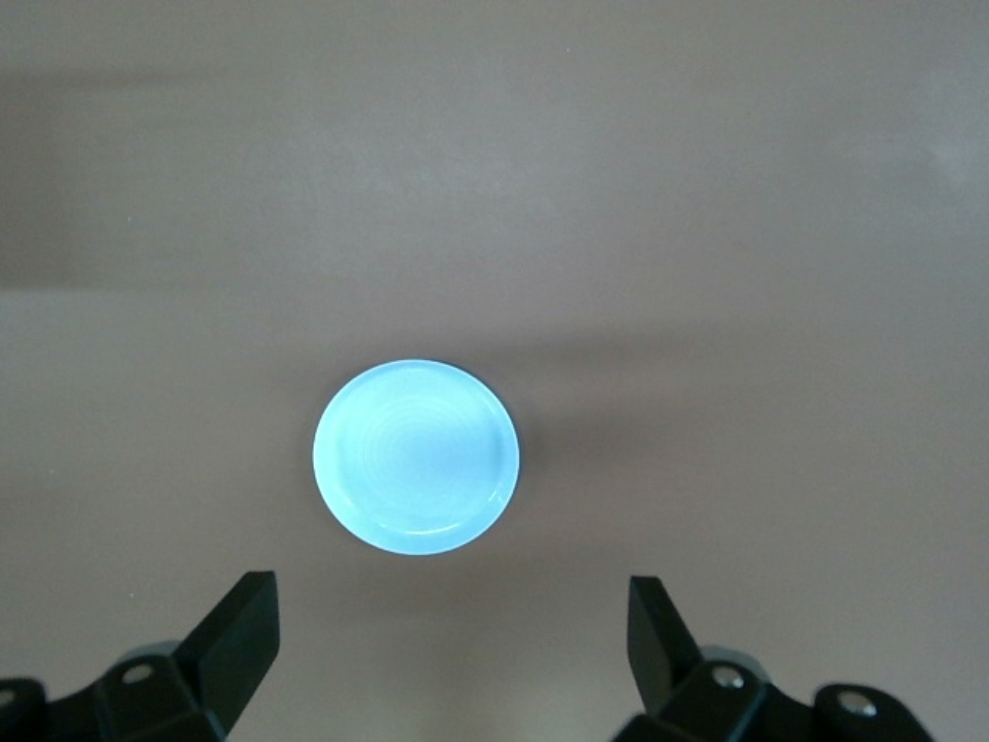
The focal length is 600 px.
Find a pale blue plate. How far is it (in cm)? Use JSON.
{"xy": [418, 441], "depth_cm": 54.9}
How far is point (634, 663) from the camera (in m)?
0.144
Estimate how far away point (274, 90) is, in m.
0.490
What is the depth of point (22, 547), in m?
0.556
